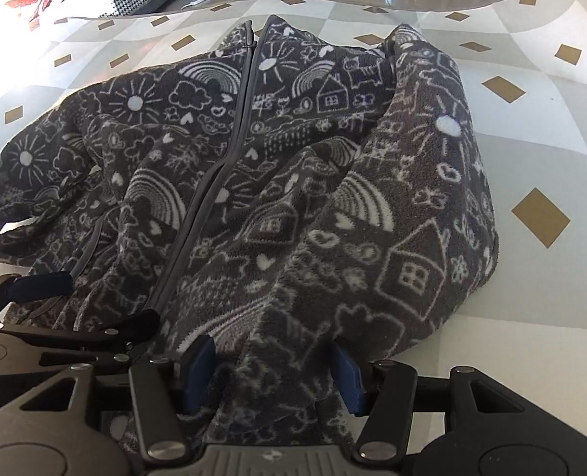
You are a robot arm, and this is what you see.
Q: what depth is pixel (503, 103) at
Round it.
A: 32 cm
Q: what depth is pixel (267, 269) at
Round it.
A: 20 cm
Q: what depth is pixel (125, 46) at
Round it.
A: 66 cm
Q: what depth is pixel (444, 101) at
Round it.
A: 21 cm
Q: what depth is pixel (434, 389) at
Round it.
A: 8 cm
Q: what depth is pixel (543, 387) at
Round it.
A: 17 cm
